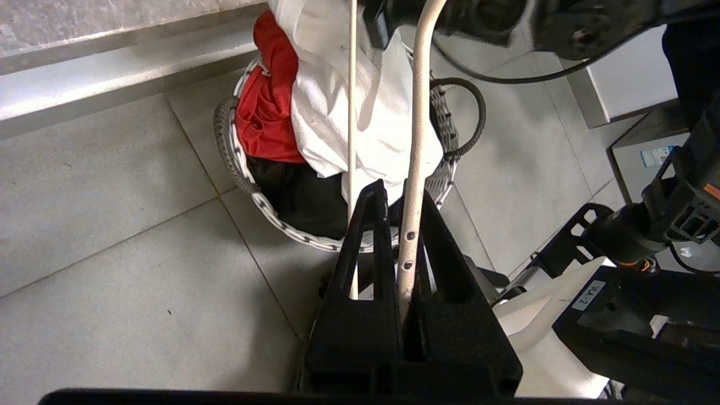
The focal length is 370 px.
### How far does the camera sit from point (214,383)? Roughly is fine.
73 cm

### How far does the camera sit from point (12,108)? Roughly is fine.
57 cm

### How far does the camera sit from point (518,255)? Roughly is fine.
117 cm

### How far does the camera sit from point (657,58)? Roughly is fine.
117 cm

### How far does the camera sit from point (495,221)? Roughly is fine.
114 cm

